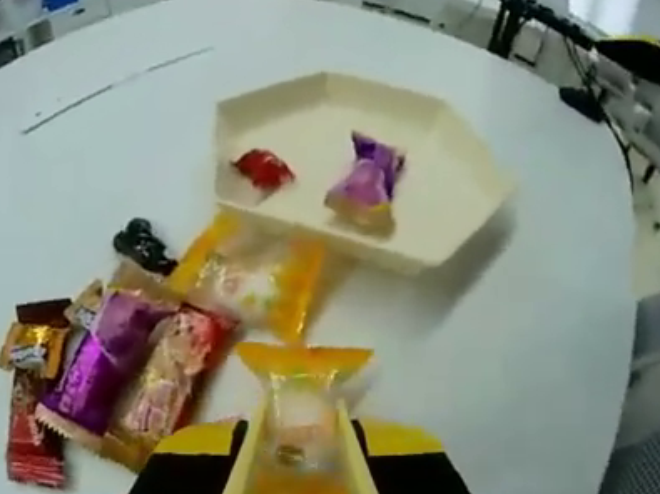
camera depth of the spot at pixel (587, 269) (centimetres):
22
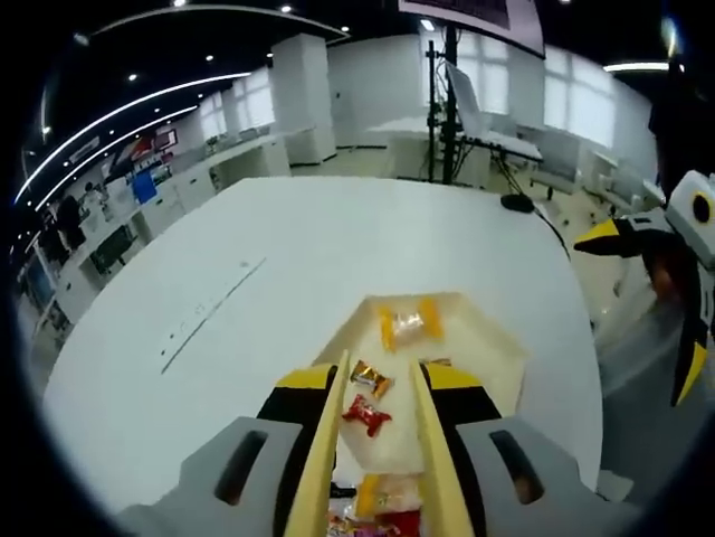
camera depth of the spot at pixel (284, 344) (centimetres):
27
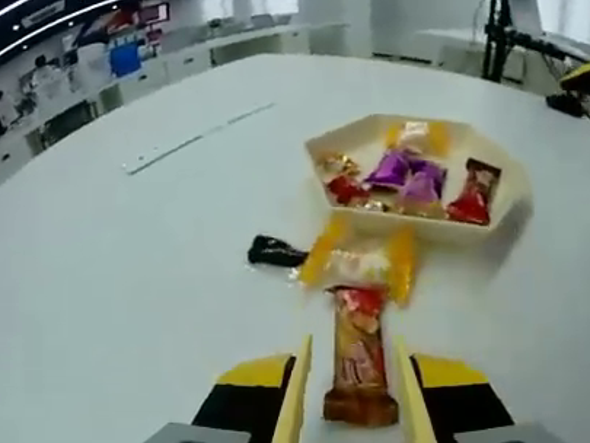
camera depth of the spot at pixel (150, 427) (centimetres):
14
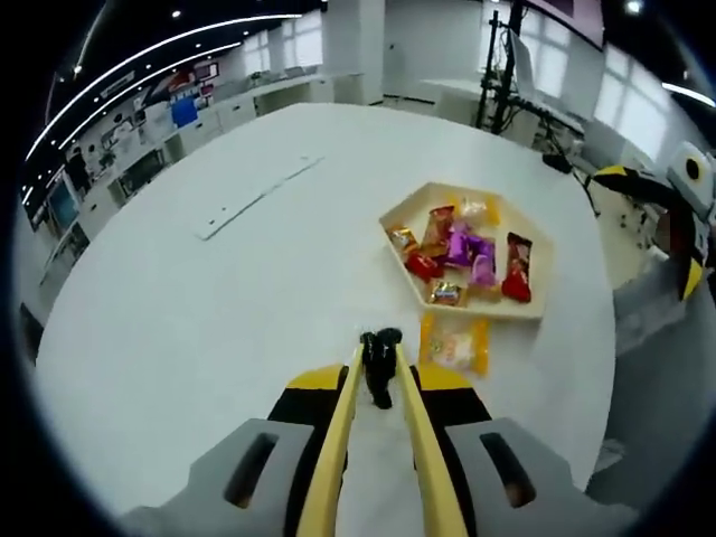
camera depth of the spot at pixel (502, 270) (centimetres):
24
